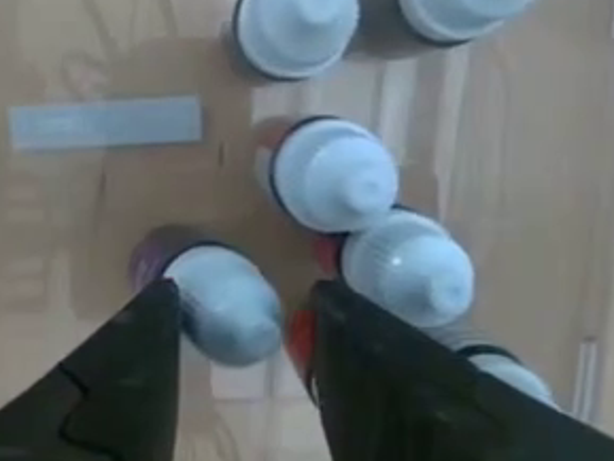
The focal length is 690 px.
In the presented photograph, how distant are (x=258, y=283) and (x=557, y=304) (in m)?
0.073

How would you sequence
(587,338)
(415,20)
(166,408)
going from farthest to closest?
1. (587,338)
2. (415,20)
3. (166,408)

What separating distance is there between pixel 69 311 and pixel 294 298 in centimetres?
4.6

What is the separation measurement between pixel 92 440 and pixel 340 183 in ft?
0.178

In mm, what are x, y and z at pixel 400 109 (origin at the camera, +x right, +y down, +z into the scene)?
(18, -24, 142)

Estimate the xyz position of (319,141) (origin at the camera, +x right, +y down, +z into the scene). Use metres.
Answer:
(0.001, -0.013, 0.103)

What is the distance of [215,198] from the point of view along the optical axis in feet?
0.449

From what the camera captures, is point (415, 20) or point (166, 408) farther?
point (415, 20)

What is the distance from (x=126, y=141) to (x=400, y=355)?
0.243ft

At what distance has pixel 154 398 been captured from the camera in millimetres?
78

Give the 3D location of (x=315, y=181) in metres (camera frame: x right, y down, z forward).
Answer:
(0.001, -0.007, 0.102)

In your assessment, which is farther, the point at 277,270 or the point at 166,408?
the point at 277,270

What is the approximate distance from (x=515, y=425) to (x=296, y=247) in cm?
7.7

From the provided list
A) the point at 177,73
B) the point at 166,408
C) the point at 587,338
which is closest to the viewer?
the point at 166,408

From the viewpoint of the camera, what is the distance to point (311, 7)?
96 mm

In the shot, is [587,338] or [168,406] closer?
[168,406]

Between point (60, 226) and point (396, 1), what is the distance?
0.075m

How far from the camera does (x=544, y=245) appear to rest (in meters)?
0.151

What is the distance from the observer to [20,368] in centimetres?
13.4

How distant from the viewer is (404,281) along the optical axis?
105mm

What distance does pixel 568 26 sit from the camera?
0.146m

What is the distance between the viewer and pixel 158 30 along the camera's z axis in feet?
0.427

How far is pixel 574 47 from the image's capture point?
0.147 meters
